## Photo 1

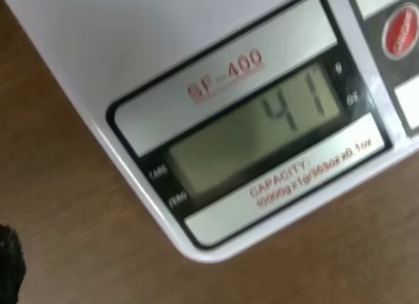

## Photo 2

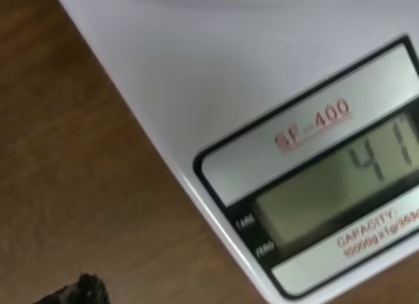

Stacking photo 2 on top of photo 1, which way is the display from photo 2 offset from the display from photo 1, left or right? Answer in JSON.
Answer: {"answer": "right"}
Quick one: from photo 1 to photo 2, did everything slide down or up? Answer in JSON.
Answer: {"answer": "down"}
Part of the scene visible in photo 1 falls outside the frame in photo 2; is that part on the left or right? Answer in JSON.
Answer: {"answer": "right"}
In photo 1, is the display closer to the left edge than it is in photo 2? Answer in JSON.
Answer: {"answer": "yes"}
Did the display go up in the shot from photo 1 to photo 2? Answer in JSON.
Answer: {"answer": "no"}
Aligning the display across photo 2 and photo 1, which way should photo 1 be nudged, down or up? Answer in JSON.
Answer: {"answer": "down"}
